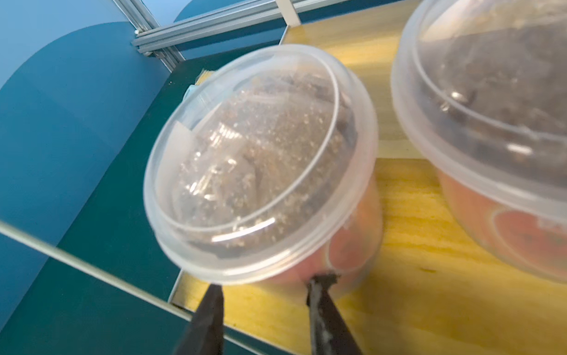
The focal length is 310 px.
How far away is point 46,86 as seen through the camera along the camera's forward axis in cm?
47.5

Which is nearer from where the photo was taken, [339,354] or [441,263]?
[339,354]

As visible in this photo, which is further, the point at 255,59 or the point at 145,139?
the point at 145,139

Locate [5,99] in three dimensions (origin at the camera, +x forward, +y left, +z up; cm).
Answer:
(43.1, 42.9, 11.1)

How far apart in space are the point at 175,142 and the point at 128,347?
0.322 meters

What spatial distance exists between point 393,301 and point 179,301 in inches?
3.81

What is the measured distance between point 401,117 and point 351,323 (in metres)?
0.072

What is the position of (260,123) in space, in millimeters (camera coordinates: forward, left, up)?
(102, 8, 17)

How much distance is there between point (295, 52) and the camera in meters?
0.111

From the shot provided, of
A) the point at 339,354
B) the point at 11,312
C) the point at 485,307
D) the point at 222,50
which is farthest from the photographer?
the point at 222,50

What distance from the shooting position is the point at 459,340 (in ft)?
0.363

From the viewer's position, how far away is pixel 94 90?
1.776 feet

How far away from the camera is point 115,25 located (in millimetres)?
564

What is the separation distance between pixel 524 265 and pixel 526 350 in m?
0.022

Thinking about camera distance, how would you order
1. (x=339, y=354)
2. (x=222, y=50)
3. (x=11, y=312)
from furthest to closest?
(x=222, y=50), (x=11, y=312), (x=339, y=354)

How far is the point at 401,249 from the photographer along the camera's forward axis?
0.132m

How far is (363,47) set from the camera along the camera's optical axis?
213mm

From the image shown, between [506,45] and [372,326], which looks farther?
[372,326]

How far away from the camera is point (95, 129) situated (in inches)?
21.61

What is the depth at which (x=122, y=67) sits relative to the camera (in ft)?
1.922

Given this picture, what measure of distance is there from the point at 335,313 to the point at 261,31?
537mm

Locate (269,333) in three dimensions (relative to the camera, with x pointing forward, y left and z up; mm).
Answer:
(131, 7, -55)

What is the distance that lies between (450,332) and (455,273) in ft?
0.062
